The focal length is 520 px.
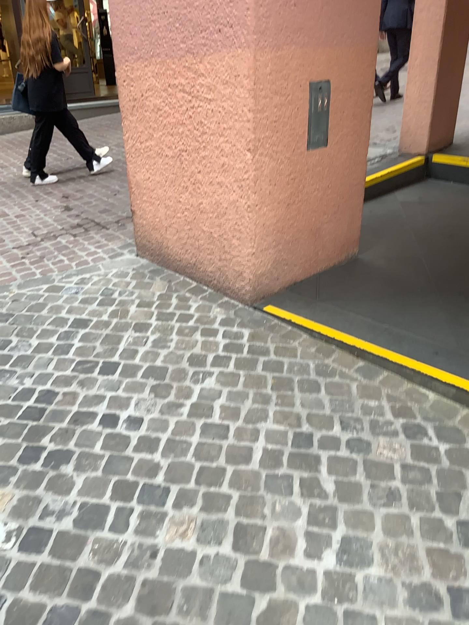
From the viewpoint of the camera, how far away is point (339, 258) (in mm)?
3068

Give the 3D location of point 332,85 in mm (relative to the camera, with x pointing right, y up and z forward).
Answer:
(480, 1071, 2531)

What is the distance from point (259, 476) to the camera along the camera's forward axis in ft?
5.70

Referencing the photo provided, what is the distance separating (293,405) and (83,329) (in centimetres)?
112

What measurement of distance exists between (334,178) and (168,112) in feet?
3.05

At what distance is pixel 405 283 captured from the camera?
282 centimetres

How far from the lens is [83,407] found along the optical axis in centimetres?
206

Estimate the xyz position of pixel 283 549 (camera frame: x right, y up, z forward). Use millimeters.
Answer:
(145, -708, 1512)

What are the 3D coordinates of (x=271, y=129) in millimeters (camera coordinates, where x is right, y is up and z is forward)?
(170, 795, 2348)

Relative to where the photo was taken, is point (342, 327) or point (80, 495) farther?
point (342, 327)

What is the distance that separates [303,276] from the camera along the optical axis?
112 inches

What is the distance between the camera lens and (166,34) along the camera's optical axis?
242 centimetres

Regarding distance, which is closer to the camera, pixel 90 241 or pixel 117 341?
pixel 117 341

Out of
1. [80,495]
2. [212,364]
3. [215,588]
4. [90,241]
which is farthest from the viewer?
[90,241]

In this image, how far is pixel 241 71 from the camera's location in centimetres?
219

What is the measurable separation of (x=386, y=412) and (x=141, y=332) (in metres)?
1.17

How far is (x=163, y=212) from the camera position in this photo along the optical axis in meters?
2.88

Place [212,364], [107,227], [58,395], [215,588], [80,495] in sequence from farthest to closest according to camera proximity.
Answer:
[107,227], [212,364], [58,395], [80,495], [215,588]

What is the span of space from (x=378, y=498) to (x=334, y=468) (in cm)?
17

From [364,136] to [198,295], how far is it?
124 centimetres

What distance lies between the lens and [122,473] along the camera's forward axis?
1770mm

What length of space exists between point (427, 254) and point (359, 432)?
168 centimetres

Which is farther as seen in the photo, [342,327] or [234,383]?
[342,327]
